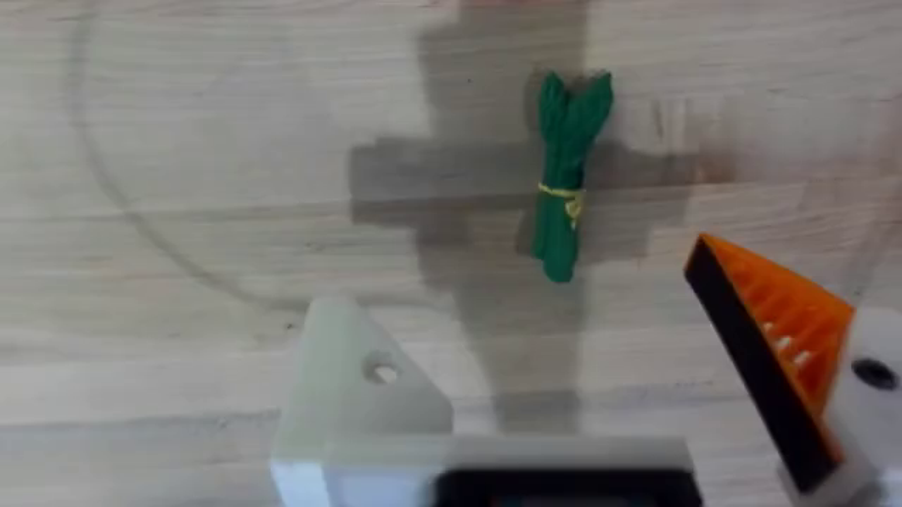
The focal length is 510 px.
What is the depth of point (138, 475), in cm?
32.5
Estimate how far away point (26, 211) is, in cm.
26.6
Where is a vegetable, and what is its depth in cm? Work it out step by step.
Position in the image: (567, 168)
Edge pixels: (565, 282), (576, 77)
Span in the image = sqrt((576 - 565)^2 + (282 - 77)^2) = 205 px
Actual span ≈ 10.3 cm
Distance from the camera = focal length * actual span / span in the image = 510 * 10.3 / 205 = 25.6 cm
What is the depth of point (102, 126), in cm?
25.4
